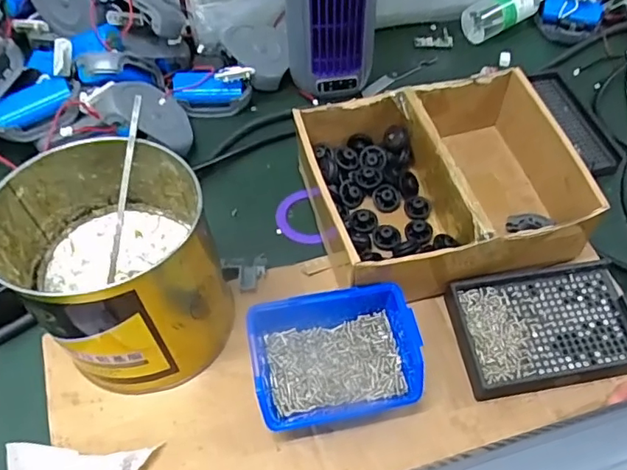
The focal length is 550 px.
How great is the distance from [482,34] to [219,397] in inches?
19.18

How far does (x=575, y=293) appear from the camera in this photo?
41.5cm

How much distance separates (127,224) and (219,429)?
16.0 centimetres

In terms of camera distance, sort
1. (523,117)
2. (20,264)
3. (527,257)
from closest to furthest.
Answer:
(20,264), (527,257), (523,117)

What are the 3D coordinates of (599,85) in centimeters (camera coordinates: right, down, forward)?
(31.3, -16.4, 58.7)

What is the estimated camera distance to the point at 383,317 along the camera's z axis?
1.305 ft

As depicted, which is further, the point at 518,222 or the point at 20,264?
the point at 518,222

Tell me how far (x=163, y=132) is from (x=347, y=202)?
0.580ft

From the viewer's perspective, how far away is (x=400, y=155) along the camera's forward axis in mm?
497

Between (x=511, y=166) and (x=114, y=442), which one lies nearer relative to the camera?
(x=114, y=442)

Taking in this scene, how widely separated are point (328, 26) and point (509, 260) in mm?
275

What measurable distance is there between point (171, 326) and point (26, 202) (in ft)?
0.393

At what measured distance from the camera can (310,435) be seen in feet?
1.211

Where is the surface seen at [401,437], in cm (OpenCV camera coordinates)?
(6.1, 14.0, 36.7)

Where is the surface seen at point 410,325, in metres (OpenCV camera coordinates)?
(0.067, 0.062, 0.369)

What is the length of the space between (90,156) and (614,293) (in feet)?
1.300

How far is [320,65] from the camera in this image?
55.1 centimetres

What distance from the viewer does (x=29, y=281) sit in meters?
0.372

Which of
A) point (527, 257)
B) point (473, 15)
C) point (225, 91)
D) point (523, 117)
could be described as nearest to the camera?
point (527, 257)

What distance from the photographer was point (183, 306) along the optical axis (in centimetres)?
35.0

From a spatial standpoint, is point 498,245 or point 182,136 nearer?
point 498,245

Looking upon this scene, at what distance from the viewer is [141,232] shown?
40.9 cm

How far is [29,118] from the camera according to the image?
0.506 metres
